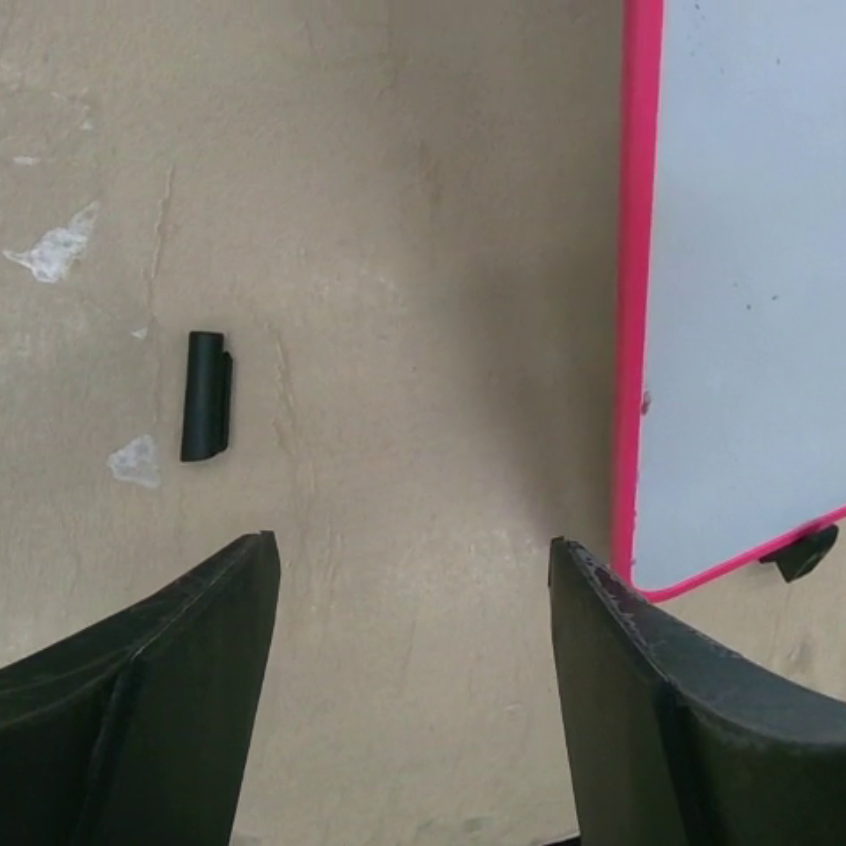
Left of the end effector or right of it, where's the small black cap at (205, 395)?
left
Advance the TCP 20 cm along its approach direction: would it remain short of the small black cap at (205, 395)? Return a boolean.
false
